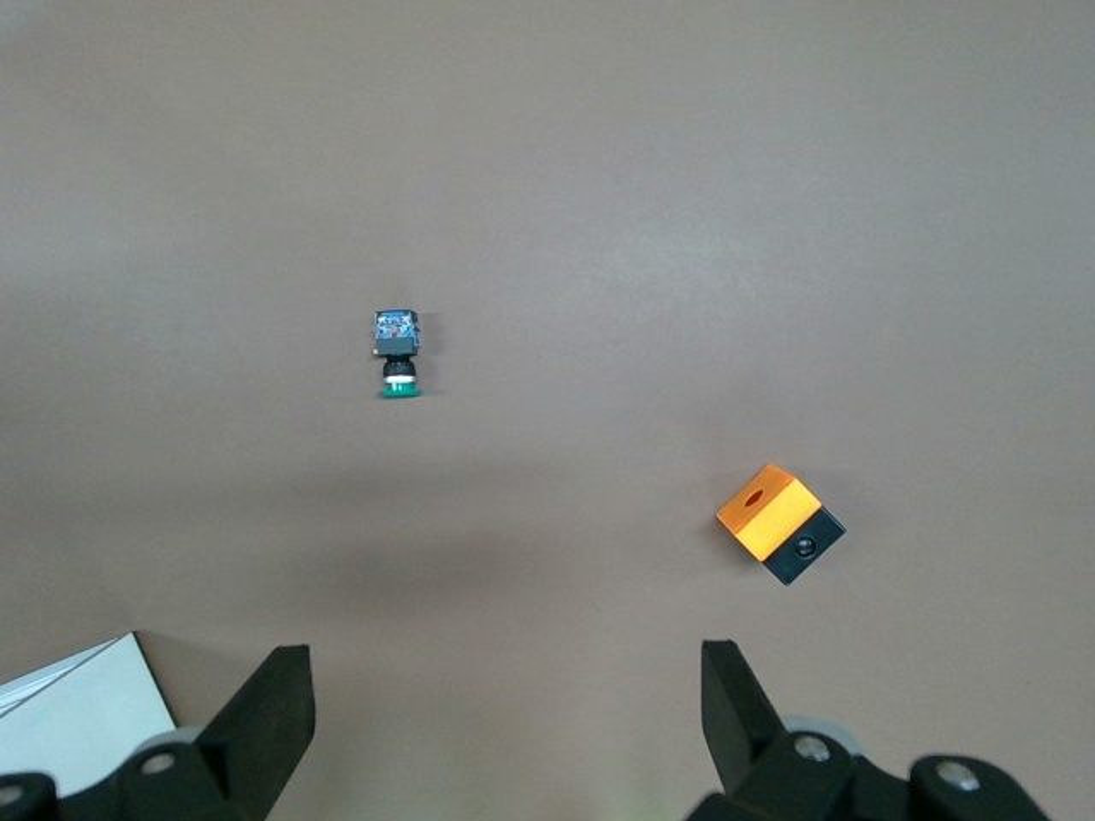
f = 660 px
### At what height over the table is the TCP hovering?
0.472 m

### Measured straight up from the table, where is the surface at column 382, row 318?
0.025 m

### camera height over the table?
0.628 m

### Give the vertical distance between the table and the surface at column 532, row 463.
0.000 m

